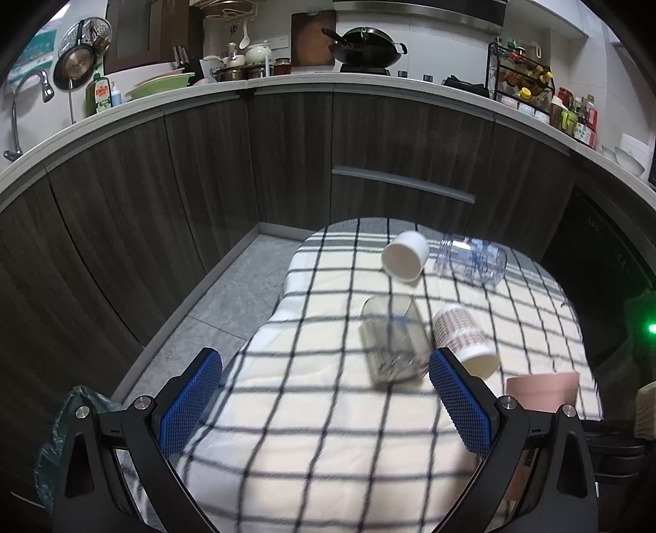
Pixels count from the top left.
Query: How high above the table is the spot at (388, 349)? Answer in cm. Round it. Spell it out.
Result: Five centimetres
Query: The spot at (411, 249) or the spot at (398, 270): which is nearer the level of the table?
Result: The spot at (398, 270)
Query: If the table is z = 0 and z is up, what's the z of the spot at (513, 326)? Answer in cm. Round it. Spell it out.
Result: Zero centimetres
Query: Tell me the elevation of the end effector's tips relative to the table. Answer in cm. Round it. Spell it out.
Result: Fifteen centimetres
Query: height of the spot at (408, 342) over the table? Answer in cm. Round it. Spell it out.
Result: Five centimetres
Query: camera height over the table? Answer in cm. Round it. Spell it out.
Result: Twenty-seven centimetres
